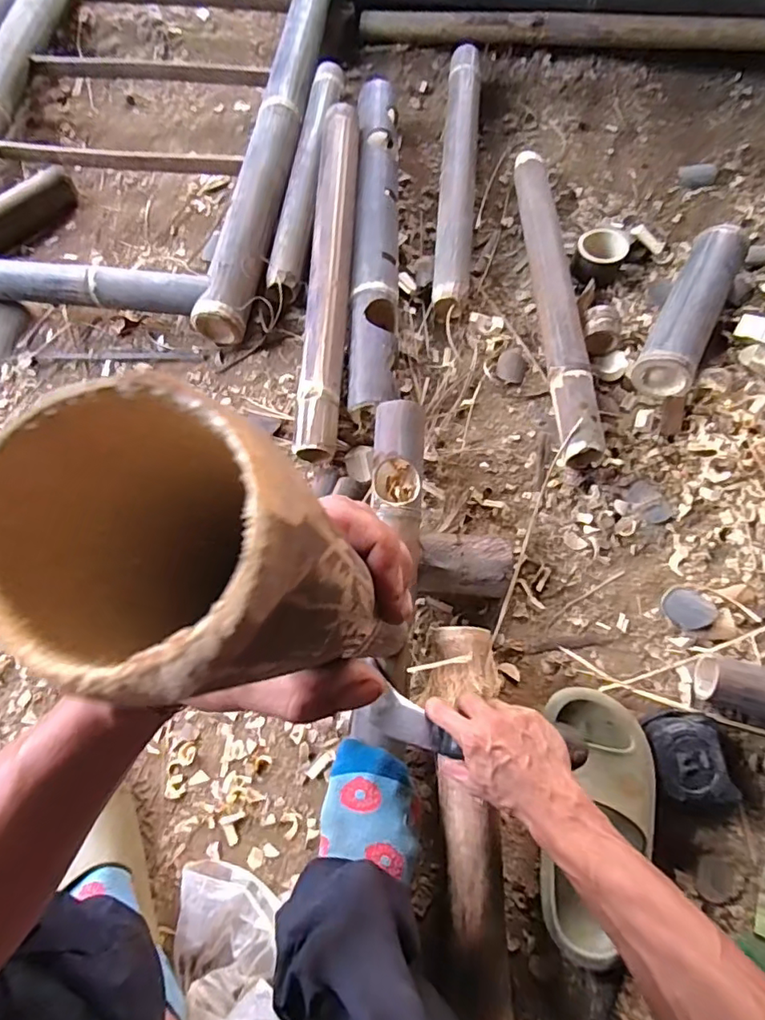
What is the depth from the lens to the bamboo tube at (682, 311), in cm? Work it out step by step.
Opposite edges: (731, 224), (652, 398)
Actual size parallel to the image plane ≈ 27.4 cm
Apparent size = sqrt((731 - 652)^2 + (398 - 224)^2) = 191 px
Focal length ≈ 540 px
Distance from the camera = focal length * actual size / apparent size = 540 * 27.4 / 191 = 77.5 cm
